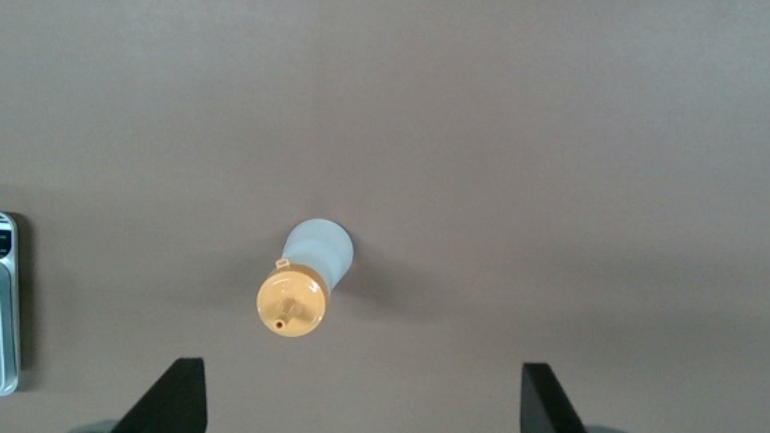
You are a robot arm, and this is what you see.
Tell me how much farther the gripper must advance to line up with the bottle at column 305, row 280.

Something like 9.6 in.

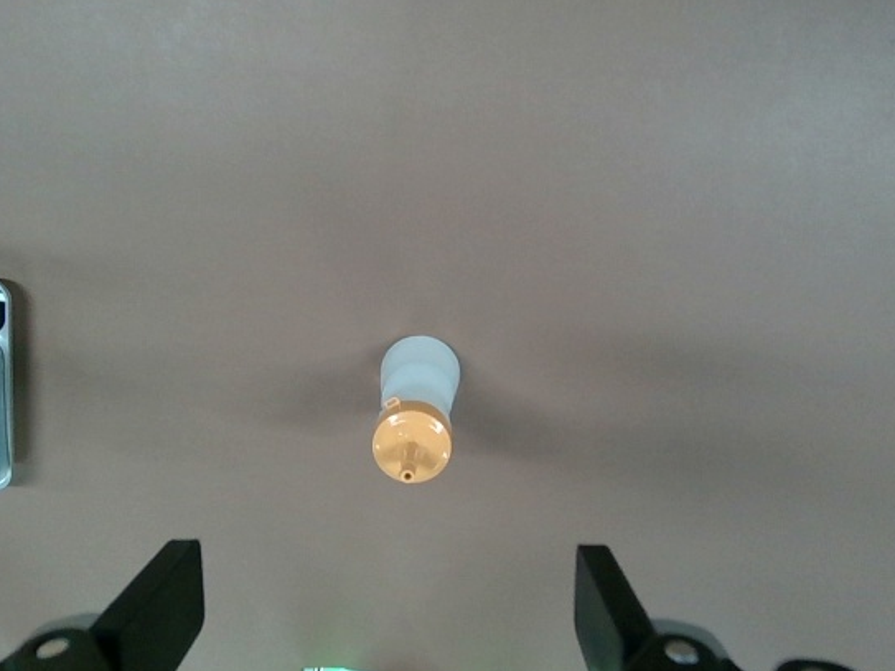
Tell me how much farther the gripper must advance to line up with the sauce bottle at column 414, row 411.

Something like 4.4 in.

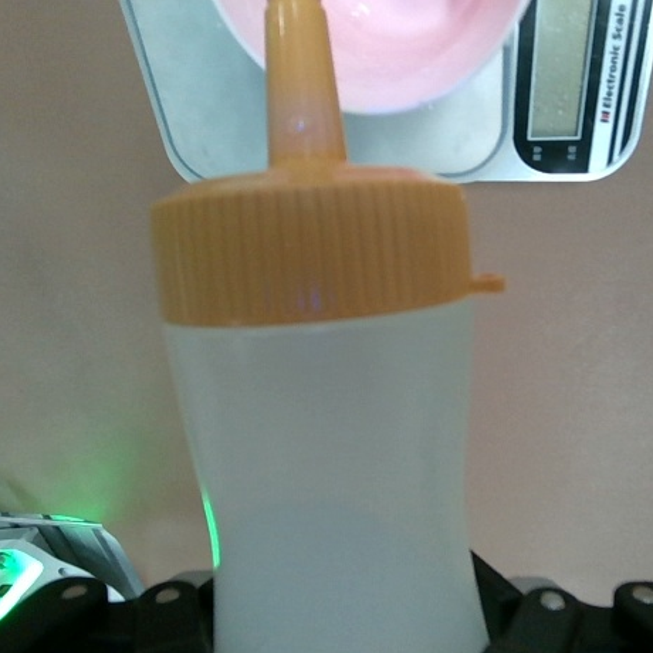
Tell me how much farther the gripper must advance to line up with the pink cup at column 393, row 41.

Something like 2.1 in.

